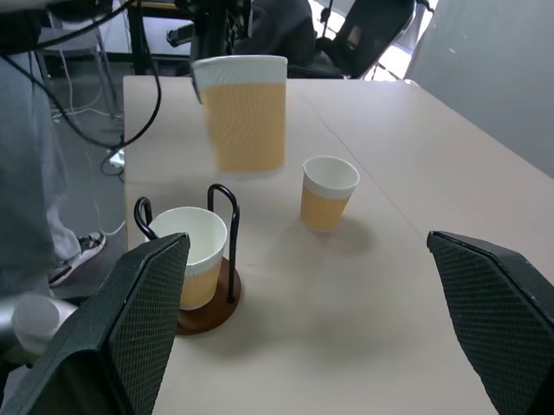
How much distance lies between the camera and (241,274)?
400mm

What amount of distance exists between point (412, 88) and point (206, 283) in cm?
88.1

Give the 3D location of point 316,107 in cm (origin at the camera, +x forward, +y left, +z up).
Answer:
(77.2, -9.7, 22.6)

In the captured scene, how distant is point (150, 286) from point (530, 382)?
3.04 inches

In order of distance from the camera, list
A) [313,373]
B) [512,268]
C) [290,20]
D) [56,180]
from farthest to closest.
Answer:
1. [290,20]
2. [56,180]
3. [313,373]
4. [512,268]

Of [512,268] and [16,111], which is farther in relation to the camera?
[16,111]

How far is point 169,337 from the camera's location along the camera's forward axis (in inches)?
3.30

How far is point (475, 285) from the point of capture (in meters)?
0.081

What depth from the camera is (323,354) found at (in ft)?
1.118

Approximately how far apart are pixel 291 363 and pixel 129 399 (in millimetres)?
293

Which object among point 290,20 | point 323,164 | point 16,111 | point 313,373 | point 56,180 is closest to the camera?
point 313,373

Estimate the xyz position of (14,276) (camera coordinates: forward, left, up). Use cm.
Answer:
(77.9, 59.9, -15.9)

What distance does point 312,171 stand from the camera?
0.452m

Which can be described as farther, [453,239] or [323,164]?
[323,164]

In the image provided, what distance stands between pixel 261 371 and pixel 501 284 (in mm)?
290

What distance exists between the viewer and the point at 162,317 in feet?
0.263

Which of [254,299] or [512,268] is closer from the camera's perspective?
[512,268]

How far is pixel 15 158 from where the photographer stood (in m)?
0.640

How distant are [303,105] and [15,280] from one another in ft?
2.568

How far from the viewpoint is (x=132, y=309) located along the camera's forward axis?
2.55 inches

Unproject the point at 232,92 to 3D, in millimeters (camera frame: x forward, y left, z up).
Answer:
(255, 31, 86)

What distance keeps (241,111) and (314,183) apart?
17.4 centimetres

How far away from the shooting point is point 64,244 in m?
1.122
